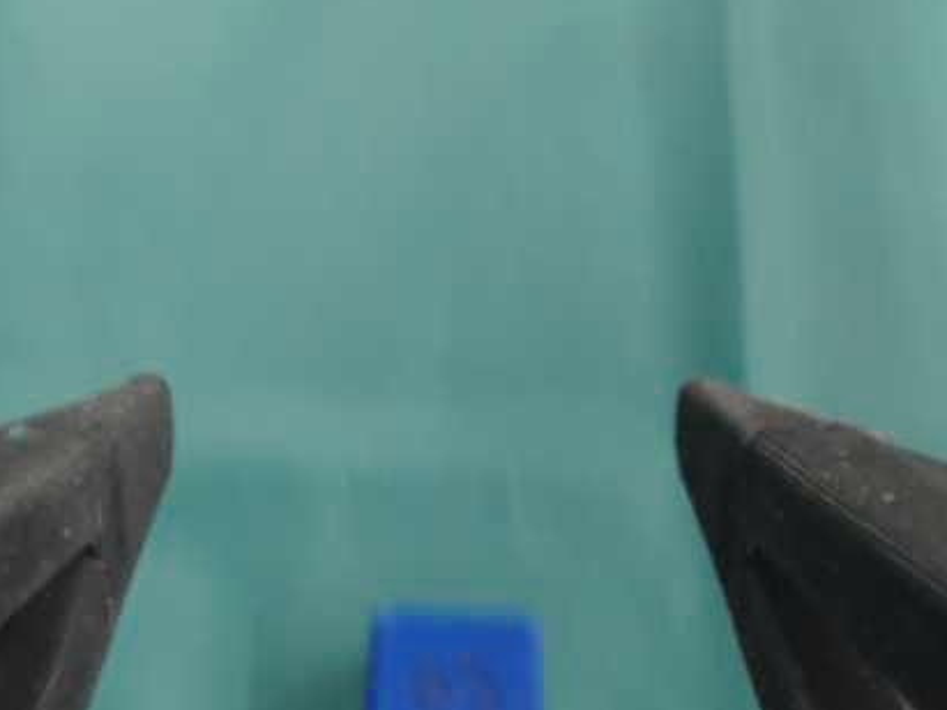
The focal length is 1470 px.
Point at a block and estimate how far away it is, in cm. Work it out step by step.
Position in the image: (455, 695)
Edges: (367, 700), (542, 700)
Apparent span = 542 - 367 = 175 px
Physical span ≈ 3.8 cm
Depth = focal length * physical span / apparent span = 1470 * 3.8 / 175 = 31.9 cm
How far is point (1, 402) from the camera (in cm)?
39.0
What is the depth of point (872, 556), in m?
0.11
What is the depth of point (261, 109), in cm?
43.1
